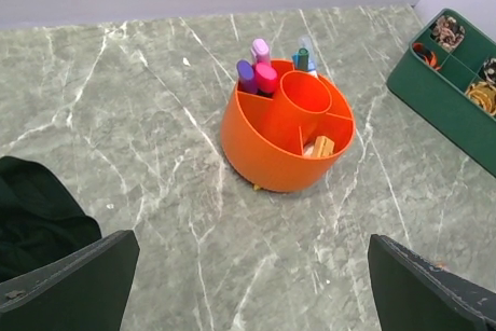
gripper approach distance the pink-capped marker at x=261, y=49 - 32.8 centimeters
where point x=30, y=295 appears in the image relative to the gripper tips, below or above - below
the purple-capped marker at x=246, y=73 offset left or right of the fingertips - 2.1 centimeters left
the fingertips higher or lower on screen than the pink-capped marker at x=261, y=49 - lower
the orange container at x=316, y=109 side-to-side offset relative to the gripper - 5.9 centimeters right
